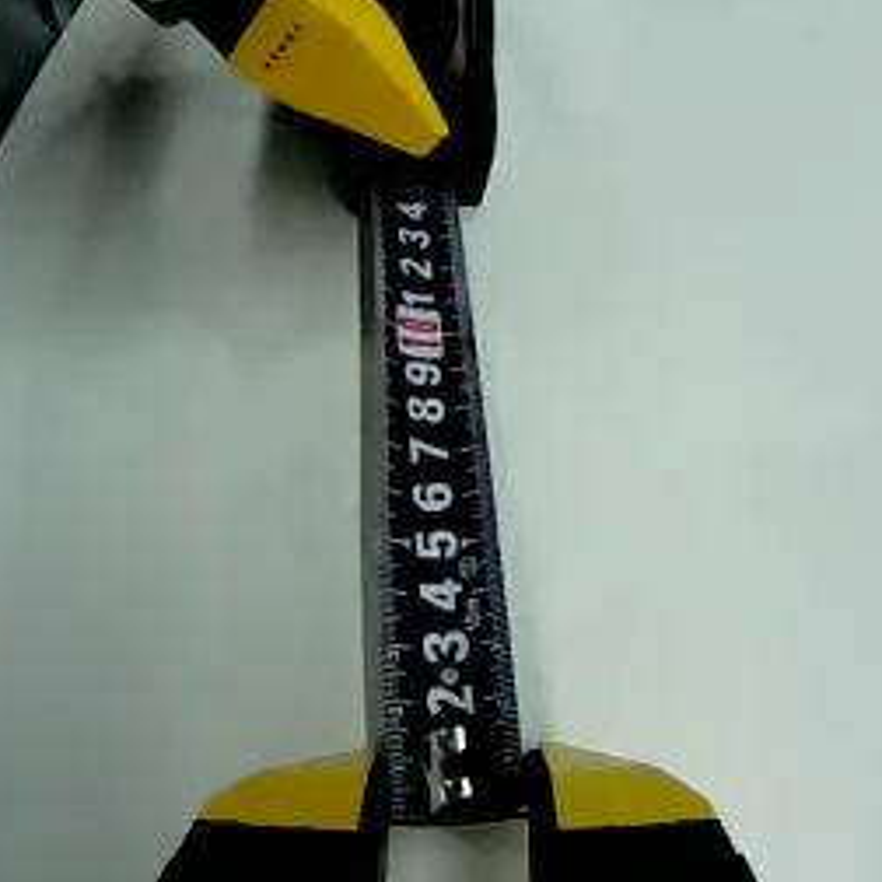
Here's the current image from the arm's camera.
[request] how wide the tape measure is?
[reply] 0.9 in
[request] How much distance separates the camera from the tape measure?
[reply] 4.5 in
